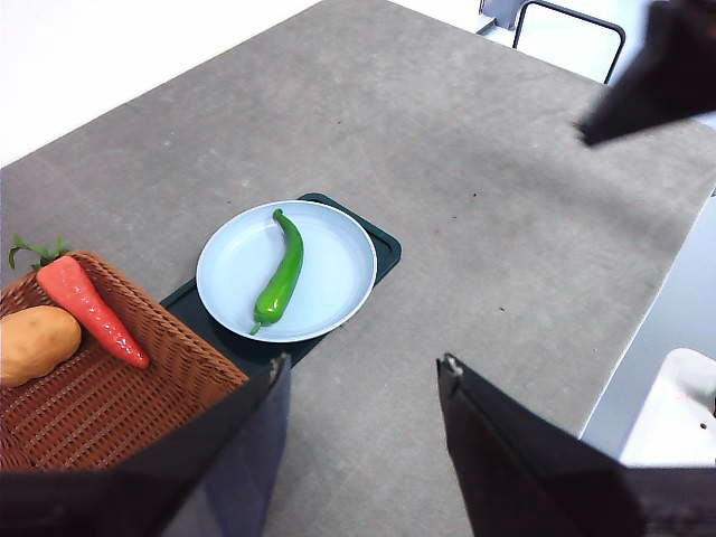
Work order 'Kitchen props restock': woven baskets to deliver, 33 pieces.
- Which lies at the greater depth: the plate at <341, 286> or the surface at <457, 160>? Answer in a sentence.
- Comparing how far the plate at <341, 286> and the surface at <457, 160> are from the camera, the farther is the surface at <457, 160>.
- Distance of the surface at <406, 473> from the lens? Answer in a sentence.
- Looking through the camera, the surface at <406, 473> is about 46.0 centimetres away.
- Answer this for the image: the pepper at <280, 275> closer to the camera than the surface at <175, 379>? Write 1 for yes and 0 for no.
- 0
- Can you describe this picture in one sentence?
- A gripper is over a grey surface with a green pepper on a pale plate resting on a dark tray, beside a brown woven basket holding a carrot-like item and a tan rounded item.
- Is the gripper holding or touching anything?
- No, its jaws are open and nothing is between them.
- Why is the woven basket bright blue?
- It isn't blue; it's brown.
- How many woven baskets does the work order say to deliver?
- 33 pieces
